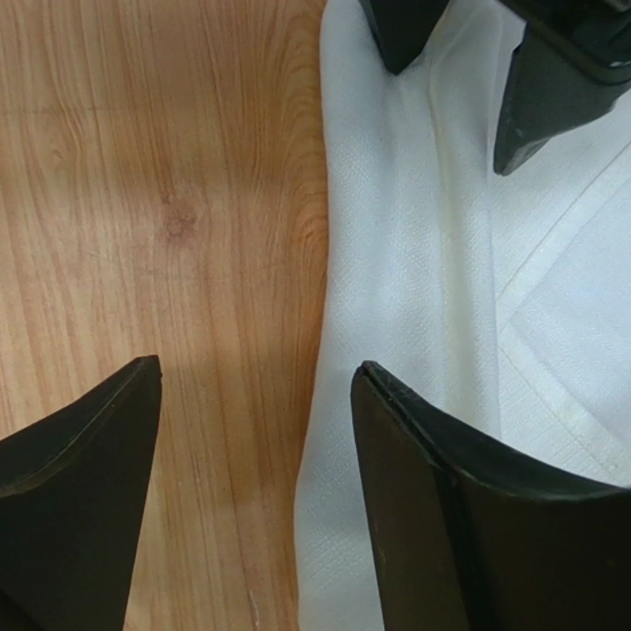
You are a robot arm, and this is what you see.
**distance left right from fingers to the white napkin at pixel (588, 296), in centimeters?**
That's 12.4 centimeters to the right.

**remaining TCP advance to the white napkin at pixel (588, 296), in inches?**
2.2 inches forward.

